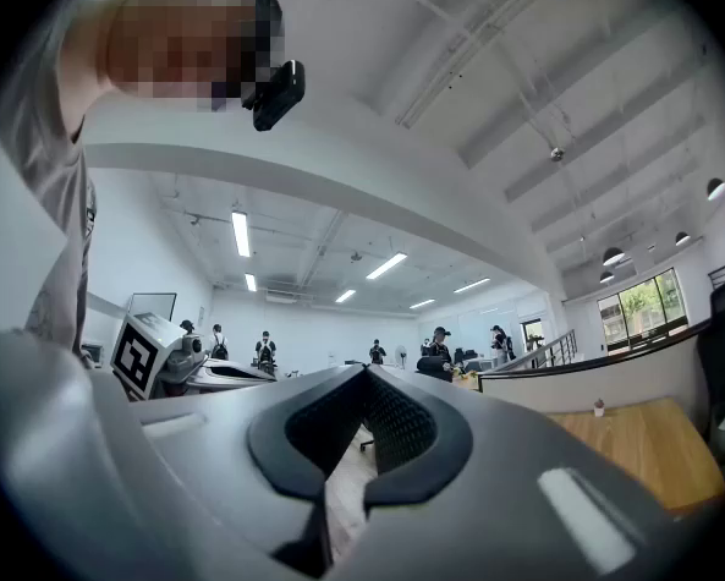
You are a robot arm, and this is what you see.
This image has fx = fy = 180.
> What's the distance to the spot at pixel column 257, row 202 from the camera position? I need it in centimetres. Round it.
260 cm, roughly.
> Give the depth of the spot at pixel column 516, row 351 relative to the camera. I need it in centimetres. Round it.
The spot at pixel column 516, row 351 sits about 433 cm away.
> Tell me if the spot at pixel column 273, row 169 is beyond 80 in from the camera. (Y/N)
N
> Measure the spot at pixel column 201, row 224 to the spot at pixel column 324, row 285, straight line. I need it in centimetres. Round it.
About 416 cm.
